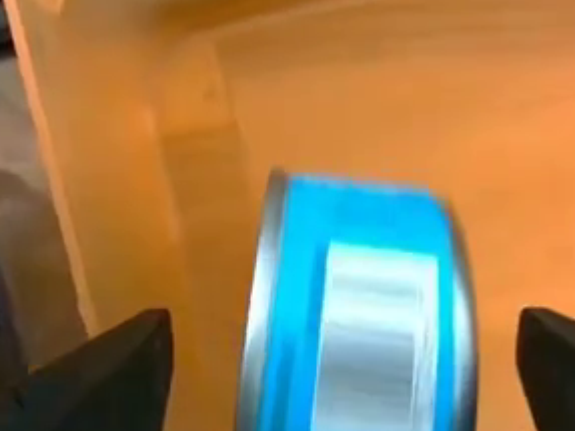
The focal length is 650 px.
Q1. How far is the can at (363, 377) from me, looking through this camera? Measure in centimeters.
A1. 8.8 centimeters.

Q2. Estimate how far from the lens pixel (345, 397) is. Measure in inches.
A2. 3.4 inches.

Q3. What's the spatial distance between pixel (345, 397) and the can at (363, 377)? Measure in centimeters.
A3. 0.4 centimeters.

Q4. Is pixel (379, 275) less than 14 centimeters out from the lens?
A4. Yes.

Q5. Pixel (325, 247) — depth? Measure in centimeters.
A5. 9.5 centimeters.

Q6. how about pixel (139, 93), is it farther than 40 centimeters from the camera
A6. No.

